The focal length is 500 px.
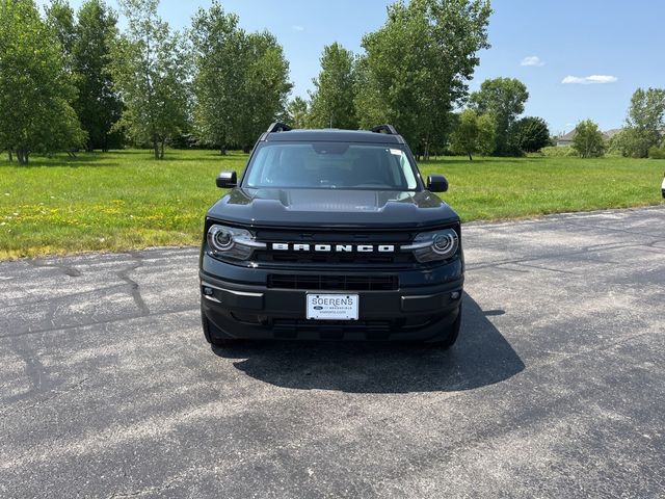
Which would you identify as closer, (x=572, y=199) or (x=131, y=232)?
(x=131, y=232)

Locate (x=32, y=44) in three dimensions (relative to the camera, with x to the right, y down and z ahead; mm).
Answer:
(-18126, -12408, 30422)

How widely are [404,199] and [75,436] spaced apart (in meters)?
2.68

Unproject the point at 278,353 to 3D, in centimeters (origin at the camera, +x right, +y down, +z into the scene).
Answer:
(-42, 81, 393)

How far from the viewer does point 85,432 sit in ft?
9.14

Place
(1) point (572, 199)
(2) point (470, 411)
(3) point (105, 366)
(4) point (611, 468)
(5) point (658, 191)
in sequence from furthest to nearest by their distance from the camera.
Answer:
(5) point (658, 191)
(1) point (572, 199)
(3) point (105, 366)
(2) point (470, 411)
(4) point (611, 468)

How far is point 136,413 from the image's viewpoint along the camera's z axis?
3010mm

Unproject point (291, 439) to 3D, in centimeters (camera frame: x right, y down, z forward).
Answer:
(-22, 104, 275)

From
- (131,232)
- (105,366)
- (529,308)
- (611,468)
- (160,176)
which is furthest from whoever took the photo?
(160,176)

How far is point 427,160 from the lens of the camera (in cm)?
4931

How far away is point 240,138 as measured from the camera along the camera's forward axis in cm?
5356

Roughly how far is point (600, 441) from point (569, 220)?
994cm

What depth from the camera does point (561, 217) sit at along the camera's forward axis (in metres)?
12.2

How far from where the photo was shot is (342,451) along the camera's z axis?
2.64 metres

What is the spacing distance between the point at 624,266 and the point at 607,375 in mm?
4197

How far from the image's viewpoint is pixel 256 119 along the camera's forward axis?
56250 mm

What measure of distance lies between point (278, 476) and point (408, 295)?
4.51ft

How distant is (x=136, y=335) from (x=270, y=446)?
2.08 m

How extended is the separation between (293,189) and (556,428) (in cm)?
258

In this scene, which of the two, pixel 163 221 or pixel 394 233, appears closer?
pixel 394 233

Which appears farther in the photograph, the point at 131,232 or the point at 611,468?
the point at 131,232

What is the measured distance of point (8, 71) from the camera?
96.7 feet

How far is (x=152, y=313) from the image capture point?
15.8 feet
